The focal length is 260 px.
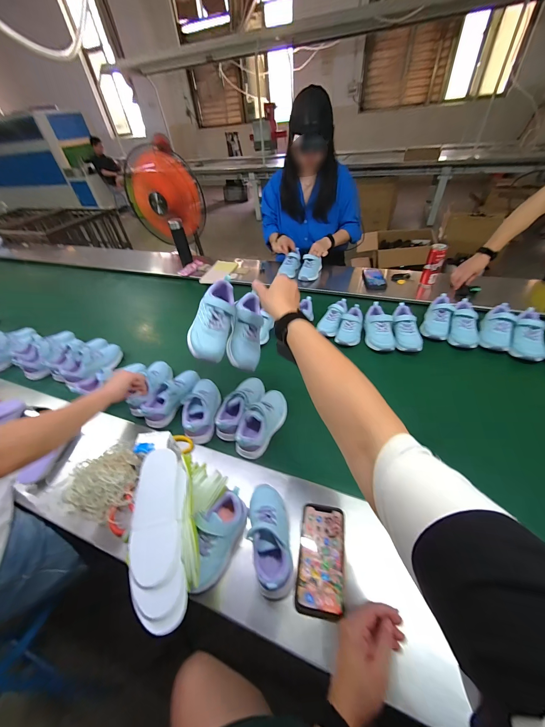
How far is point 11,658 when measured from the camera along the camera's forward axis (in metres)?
0.563

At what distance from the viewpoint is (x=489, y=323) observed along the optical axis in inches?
32.66

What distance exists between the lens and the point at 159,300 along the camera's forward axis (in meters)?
1.406

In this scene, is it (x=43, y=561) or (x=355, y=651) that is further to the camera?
(x=43, y=561)

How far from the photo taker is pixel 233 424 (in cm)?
61.4

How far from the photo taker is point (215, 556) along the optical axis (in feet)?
1.414

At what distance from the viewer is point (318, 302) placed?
978 millimetres

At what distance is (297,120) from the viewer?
3.404ft

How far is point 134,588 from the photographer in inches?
13.17

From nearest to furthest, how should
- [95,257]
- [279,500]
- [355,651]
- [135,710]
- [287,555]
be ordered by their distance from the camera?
[355,651], [287,555], [279,500], [135,710], [95,257]

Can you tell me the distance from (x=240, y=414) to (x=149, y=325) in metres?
1.024

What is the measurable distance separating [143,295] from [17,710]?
148.9cm

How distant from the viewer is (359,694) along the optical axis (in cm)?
30.8

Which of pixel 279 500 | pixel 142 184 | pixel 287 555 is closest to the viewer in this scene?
pixel 287 555

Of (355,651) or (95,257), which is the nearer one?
(355,651)

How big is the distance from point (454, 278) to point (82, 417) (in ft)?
4.196

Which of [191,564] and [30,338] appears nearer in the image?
[191,564]

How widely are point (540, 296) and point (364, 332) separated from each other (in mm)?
845

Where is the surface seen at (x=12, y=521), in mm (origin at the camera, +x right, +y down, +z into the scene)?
(-517, 314, 520)

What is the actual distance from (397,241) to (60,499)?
268.4 centimetres

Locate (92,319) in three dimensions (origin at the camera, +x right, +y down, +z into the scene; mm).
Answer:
(-875, -215, 1267)

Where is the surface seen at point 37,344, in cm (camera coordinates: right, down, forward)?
(-80.8, -6.5, 89.9)

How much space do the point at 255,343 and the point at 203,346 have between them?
0.403 feet
